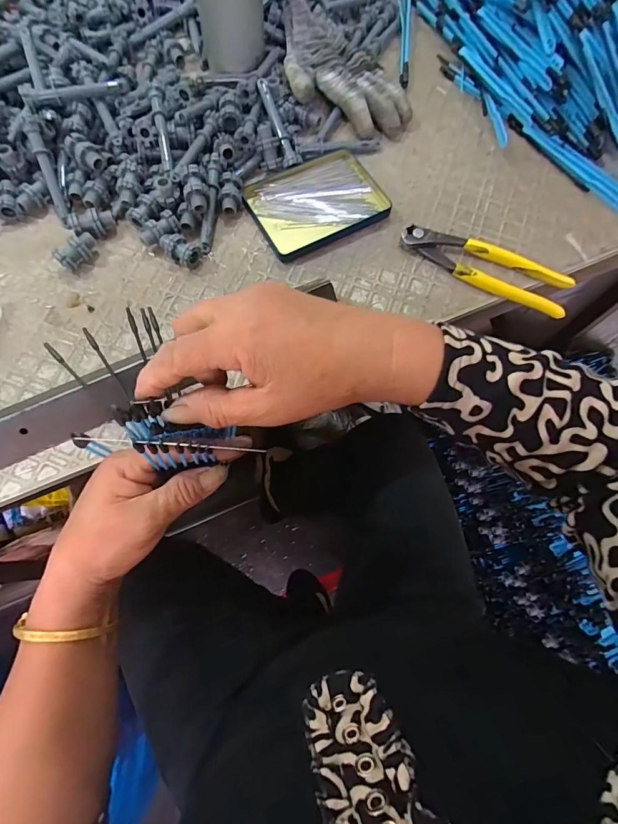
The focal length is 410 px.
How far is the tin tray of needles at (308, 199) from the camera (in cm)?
41.8
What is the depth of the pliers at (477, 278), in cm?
39.5
